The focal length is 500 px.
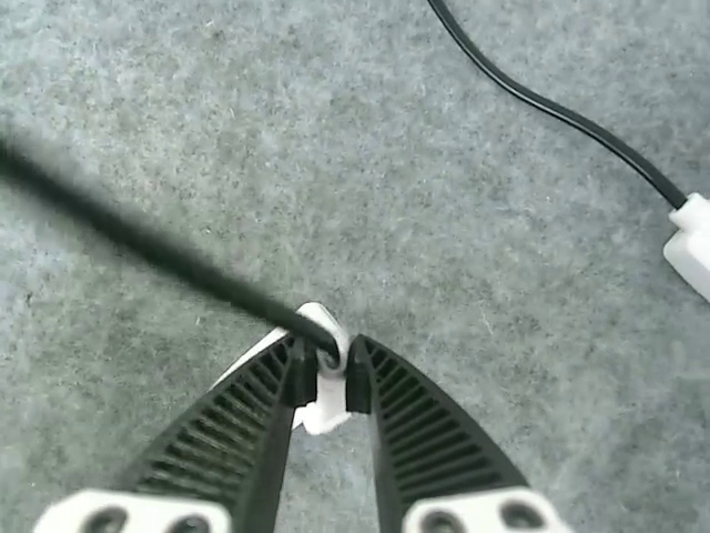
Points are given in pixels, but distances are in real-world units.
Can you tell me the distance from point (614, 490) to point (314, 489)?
104 millimetres

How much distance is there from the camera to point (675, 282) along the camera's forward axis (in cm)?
17.9

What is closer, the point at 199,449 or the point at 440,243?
the point at 199,449

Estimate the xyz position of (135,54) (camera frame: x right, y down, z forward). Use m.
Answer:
(-0.092, -0.084, 0.200)

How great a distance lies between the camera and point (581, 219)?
0.602 feet

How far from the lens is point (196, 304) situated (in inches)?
7.41

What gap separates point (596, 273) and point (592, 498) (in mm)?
78

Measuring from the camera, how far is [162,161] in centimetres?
19.4

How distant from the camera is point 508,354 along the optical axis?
17.9 centimetres

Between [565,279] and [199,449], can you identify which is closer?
[199,449]

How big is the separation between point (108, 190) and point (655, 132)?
208 mm

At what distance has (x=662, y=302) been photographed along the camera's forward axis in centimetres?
17.9

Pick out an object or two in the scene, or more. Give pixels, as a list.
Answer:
- white plug [320, 408]

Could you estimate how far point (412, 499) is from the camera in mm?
81

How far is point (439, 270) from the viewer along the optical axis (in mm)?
184

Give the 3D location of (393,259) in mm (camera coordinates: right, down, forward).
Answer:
(10, -3, 185)

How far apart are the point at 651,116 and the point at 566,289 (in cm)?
7.2
